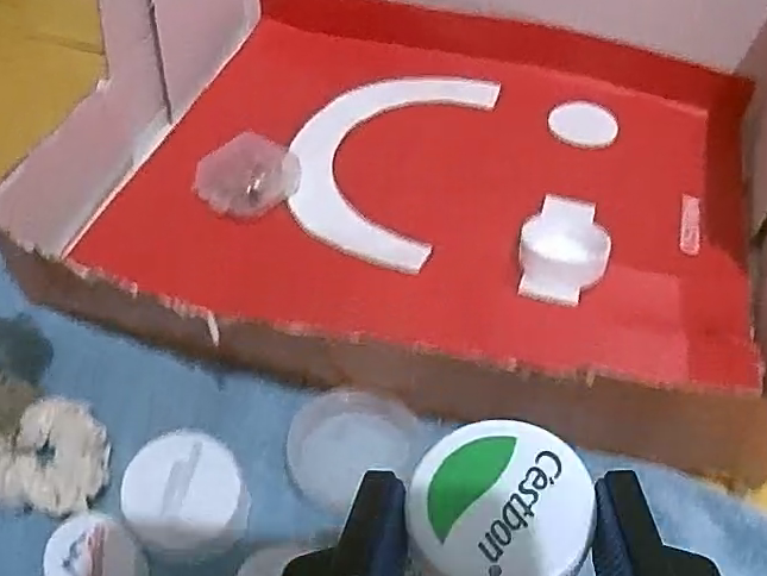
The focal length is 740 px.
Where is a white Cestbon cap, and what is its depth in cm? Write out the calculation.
Position in the image: (501, 531)
Opposite edges: (406, 518), (593, 518)
Span in pixels = 593 - 406 = 187 px
Real span ≈ 2.8 cm
Distance = focal length · real span / span in pixels = 740 · 2.8 / 187 = 11.1 cm
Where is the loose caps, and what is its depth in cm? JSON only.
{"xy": [180, 495], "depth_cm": 17.7}
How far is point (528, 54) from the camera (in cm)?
31.6
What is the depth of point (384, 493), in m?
0.11
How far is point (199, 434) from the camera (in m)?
0.19
